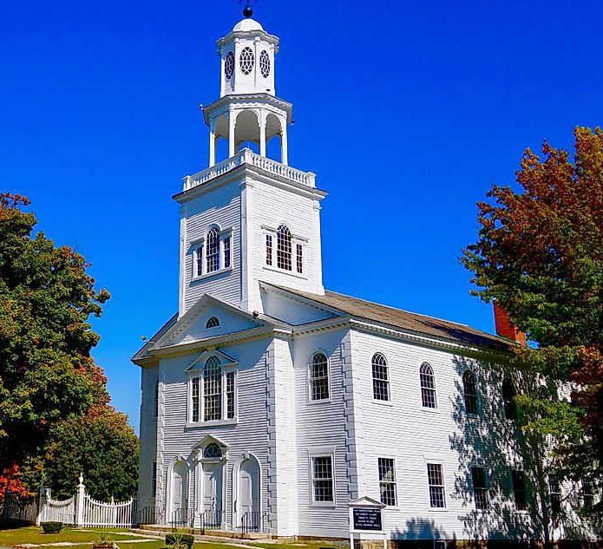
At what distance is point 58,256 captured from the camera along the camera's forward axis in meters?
30.6

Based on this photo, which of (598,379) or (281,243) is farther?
(281,243)

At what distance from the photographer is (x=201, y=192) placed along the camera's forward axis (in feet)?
114

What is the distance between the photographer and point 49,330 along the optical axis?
28.8 metres

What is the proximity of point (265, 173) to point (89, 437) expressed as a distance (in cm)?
1844

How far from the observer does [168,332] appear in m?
33.3

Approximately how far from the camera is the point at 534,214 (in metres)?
31.3

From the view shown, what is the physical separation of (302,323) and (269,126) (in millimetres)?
10695

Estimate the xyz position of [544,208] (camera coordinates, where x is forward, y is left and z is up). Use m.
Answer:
(31.08, -9.92, 2.70)

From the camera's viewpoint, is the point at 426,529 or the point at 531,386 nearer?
the point at 426,529

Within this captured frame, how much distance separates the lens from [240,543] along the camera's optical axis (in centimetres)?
2594

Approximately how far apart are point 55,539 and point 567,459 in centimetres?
1914

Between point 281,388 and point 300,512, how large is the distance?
455cm

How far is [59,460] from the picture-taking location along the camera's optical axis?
129 feet

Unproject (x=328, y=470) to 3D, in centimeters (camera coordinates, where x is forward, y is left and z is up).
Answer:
(2763, -97, -713)

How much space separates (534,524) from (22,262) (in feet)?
78.6

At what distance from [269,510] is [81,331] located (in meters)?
10.3

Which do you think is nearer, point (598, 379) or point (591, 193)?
point (598, 379)

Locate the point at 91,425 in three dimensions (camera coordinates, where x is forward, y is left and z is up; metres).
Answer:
(42.50, 11.88, -8.54)

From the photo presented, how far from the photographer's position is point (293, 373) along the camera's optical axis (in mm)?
29447

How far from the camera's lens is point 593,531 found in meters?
35.4
